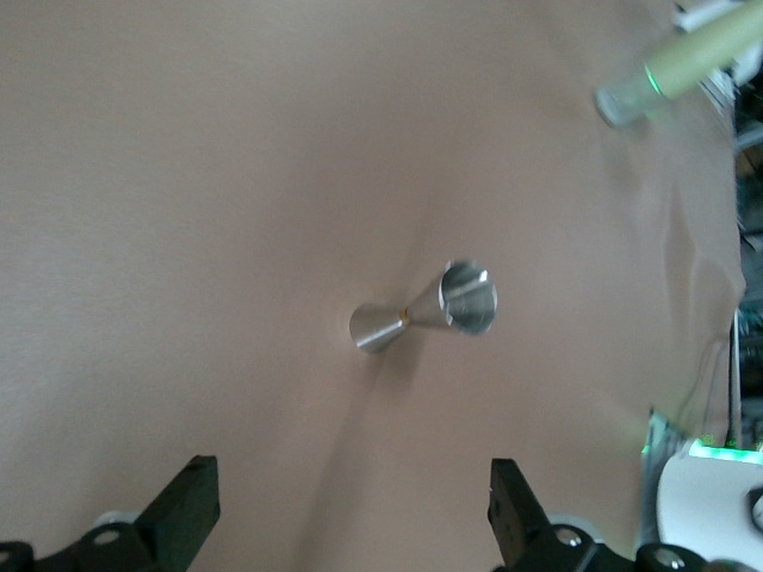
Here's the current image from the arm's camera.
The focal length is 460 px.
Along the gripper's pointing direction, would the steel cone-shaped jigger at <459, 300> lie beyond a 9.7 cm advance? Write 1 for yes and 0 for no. 1
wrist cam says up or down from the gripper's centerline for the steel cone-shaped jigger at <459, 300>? up
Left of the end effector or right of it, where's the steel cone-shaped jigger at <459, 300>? right
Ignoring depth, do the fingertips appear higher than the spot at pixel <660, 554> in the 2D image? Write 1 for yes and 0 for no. 1
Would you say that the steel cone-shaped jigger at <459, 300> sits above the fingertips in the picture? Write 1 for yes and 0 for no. 1
